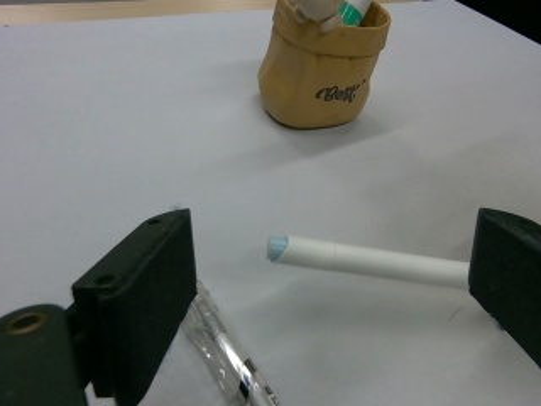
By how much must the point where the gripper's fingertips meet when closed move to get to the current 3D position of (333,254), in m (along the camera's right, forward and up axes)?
(0.008, 0.049, -0.015)

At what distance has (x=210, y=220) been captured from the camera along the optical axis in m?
0.204

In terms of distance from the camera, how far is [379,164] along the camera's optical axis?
0.255 metres

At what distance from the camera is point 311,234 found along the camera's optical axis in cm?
20.5

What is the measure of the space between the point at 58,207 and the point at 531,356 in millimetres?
210

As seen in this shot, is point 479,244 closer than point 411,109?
Yes

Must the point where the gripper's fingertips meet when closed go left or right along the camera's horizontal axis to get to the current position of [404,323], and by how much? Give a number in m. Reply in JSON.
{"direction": "right", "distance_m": 0.045}

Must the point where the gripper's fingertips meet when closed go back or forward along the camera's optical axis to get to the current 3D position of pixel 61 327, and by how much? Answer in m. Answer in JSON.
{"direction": "back", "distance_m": 0.049}

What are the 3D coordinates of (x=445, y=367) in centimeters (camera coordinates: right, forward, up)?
(7.9, 15.9, -7.5)

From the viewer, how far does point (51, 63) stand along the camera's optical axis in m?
0.294

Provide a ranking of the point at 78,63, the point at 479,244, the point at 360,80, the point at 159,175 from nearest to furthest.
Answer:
1. the point at 479,244
2. the point at 159,175
3. the point at 360,80
4. the point at 78,63

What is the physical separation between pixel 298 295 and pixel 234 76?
0.687 ft

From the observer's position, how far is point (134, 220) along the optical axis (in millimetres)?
198

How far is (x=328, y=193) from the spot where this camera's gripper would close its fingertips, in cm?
11.9

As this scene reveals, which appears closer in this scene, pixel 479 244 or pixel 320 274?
pixel 479 244

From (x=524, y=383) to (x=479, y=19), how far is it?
565mm

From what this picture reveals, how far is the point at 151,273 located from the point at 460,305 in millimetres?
167

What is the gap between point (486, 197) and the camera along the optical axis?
0.800 feet

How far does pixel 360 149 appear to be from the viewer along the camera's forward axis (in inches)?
10.43

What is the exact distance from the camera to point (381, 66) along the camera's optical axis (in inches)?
14.50

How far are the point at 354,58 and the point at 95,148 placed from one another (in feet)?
0.564

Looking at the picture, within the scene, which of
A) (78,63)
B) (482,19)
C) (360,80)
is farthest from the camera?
(482,19)

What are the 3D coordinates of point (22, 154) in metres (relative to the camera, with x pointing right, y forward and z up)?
(-0.141, 0.223, 0.028)

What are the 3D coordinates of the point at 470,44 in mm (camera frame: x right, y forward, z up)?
(259, 450, 205)

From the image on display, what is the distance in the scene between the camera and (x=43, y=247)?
181mm

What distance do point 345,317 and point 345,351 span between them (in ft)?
0.053
